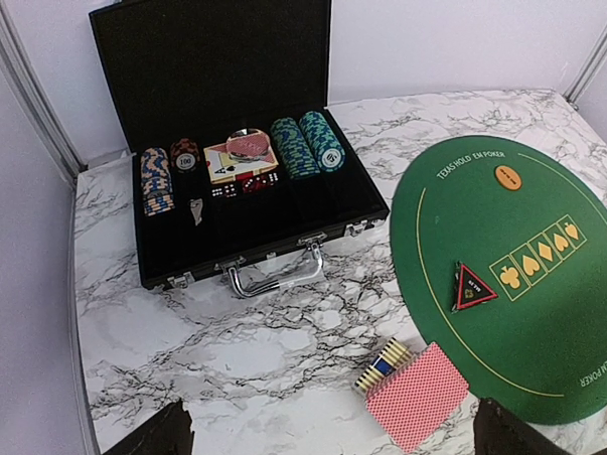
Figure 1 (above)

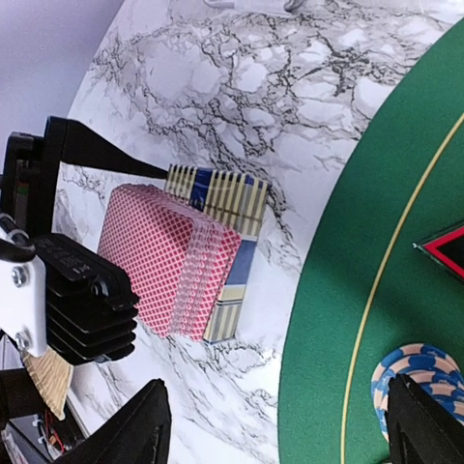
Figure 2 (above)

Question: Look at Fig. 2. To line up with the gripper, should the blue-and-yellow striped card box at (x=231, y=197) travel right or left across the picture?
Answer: right

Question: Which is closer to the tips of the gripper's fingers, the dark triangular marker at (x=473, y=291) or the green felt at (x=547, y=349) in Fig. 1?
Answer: dark triangular marker

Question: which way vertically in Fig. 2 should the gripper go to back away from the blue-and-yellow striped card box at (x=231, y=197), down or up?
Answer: down

